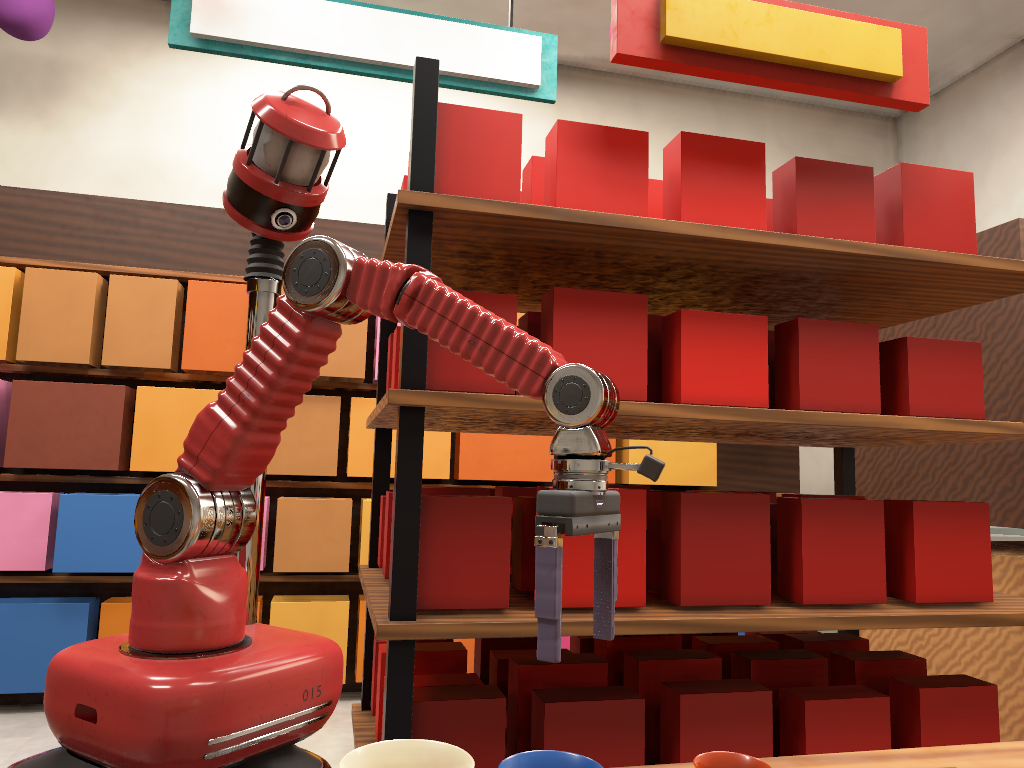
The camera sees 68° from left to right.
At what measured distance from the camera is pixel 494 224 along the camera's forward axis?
5.256 ft

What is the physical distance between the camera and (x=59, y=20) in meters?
4.56

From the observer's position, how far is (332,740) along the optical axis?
305.6 centimetres

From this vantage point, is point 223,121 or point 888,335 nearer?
point 888,335

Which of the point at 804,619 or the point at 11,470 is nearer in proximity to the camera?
the point at 804,619

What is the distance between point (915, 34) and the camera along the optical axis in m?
1.82

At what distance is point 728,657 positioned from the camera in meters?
2.10

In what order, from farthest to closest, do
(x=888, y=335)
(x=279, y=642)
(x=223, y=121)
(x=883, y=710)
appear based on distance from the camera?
(x=223, y=121)
(x=888, y=335)
(x=883, y=710)
(x=279, y=642)

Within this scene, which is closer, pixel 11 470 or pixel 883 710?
pixel 883 710

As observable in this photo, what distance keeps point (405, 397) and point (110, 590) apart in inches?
111.39

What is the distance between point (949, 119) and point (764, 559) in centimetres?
509.8

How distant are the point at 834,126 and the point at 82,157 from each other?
17.259 feet

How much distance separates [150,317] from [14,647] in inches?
61.27

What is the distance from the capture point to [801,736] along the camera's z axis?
5.484 ft

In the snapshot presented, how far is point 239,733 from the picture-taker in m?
0.96

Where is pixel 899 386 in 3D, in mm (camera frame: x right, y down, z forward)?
(954, 6, 1852)

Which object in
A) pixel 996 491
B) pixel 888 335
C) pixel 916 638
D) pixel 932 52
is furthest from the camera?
pixel 932 52

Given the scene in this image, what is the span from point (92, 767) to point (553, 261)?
136.2 centimetres

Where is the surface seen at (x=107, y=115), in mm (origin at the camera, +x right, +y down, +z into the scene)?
(-2454, -1629, 4565)

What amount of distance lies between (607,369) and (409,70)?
8.989ft

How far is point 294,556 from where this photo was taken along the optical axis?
3.53 m

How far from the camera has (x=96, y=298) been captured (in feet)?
11.52

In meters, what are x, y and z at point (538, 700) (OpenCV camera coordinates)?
(0.055, 0.663, 1.575)
